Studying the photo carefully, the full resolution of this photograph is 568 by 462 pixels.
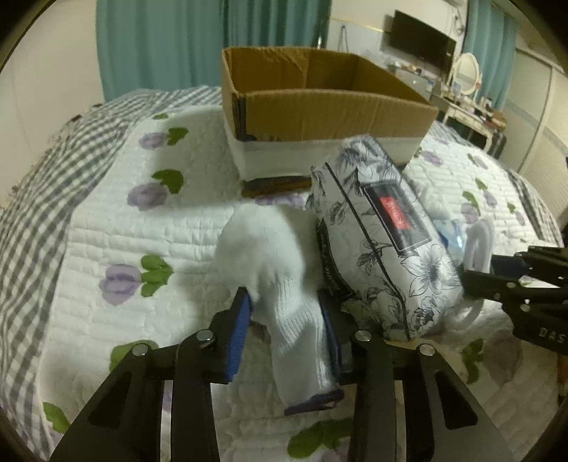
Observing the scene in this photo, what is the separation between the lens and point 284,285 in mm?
106

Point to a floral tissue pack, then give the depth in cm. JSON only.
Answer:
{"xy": [383, 242], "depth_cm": 9.1}

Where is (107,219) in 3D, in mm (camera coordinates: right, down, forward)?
(-173, -19, 167)

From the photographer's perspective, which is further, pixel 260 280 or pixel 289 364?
pixel 260 280

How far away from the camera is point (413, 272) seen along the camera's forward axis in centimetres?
8.2

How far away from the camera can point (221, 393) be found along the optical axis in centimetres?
11.3

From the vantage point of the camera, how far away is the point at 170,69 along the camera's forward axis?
0.808 m

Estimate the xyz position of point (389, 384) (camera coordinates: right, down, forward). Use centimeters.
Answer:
(3.3, 4.5, 5.1)

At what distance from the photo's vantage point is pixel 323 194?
0.412ft

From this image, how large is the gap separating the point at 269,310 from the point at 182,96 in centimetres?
49.6

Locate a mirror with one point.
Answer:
(465, 78)

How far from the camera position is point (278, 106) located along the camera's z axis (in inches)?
5.10

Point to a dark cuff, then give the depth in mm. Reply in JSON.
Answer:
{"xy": [316, 402], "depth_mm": 74}

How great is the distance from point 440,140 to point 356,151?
394 millimetres

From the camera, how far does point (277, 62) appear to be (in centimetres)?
23.6

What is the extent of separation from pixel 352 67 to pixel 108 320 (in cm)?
44.5

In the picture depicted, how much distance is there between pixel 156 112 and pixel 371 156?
384 millimetres

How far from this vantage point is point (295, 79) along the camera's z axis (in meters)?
0.271

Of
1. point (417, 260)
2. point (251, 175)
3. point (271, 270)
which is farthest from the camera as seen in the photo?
point (251, 175)

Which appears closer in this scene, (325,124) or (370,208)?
(370,208)
